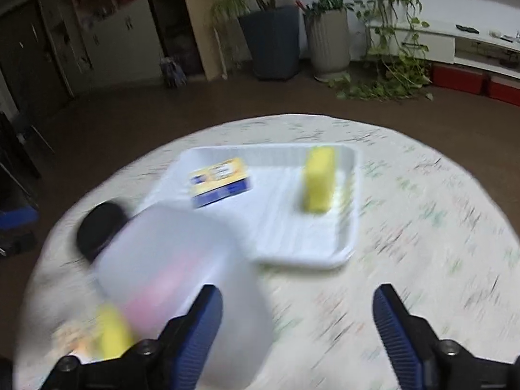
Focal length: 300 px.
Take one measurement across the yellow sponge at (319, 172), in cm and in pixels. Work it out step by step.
Real size: about 7.9 cm
Edge pixels: (318, 214), (321, 147)
Size in the image = sqrt((321 - 318)^2 + (214 - 147)^2) = 67 px
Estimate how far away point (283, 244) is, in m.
0.317
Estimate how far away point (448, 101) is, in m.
1.461
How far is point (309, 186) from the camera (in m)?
0.318
